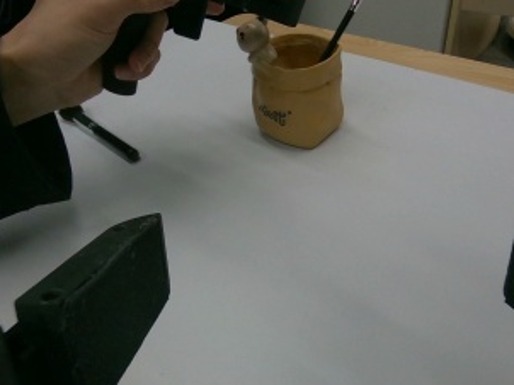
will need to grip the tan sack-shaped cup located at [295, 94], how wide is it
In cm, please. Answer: approx. 7.7 centimetres
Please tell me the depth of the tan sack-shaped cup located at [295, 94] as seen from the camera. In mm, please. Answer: approx. 300 millimetres
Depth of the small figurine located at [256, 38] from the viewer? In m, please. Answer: approx. 0.292 metres
